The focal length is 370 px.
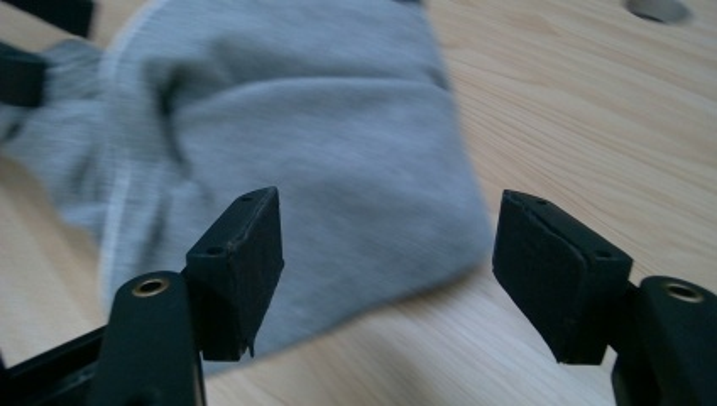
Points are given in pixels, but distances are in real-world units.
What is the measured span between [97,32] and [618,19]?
39.6 cm

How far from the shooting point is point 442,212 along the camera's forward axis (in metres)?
0.172

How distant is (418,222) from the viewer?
0.169m

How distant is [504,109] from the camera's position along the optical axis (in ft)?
0.737

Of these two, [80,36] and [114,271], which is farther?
[80,36]

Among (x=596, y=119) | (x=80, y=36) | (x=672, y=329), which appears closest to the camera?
(x=672, y=329)

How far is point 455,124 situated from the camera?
21.2cm

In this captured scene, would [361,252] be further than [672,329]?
Yes

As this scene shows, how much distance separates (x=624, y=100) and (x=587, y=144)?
53 millimetres

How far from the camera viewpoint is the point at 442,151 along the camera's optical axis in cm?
19.5

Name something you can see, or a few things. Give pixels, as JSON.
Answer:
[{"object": "cloth", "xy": [296, 126]}]

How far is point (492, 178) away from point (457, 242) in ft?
0.160

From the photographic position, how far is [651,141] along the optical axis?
0.210 m

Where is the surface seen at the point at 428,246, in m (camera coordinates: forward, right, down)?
(0.165, 0.032, 0.020)

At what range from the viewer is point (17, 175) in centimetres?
19.4

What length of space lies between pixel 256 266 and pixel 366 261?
9.0 cm

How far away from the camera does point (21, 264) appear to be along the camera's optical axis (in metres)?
0.165

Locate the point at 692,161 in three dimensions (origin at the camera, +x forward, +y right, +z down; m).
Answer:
(0.201, 0.185, -0.023)
